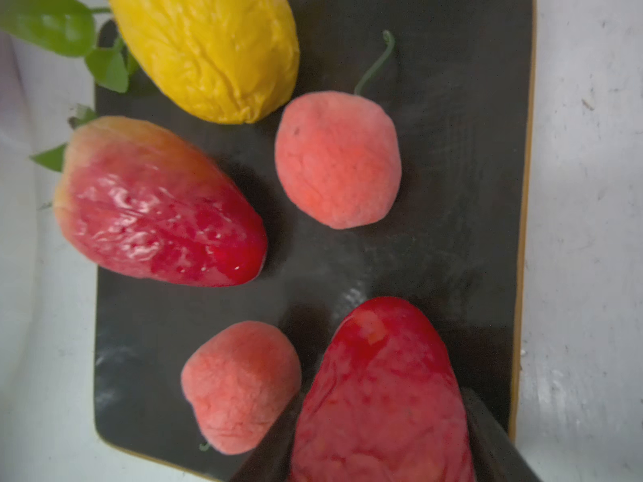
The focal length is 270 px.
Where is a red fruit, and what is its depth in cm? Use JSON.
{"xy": [154, 215], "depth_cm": 9.2}
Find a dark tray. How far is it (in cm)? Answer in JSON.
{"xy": [437, 256], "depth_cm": 10.2}
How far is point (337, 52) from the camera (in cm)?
11.3
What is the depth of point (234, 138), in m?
0.128
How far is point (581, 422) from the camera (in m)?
0.097
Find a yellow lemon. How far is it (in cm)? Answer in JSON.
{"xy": [215, 51], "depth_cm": 8.3}
